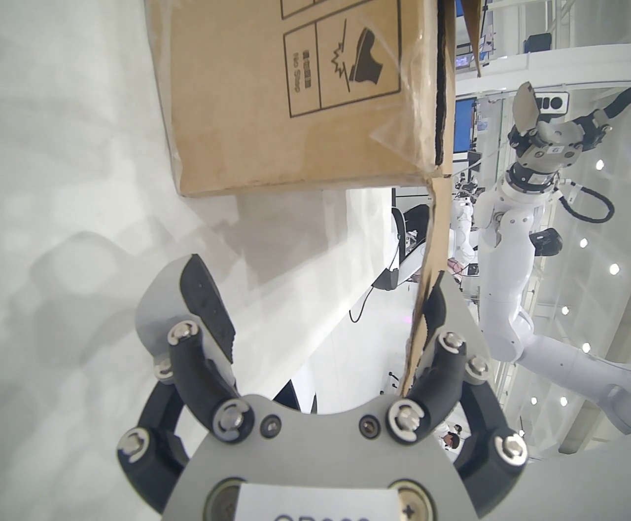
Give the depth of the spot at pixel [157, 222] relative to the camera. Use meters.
0.152 m

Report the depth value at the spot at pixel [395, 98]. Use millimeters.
90 mm

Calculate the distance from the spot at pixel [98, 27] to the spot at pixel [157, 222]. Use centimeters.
11.1 cm

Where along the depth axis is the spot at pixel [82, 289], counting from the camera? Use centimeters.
12.0 cm

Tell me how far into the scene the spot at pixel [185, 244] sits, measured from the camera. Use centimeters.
17.1 cm

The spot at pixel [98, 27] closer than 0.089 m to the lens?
nope

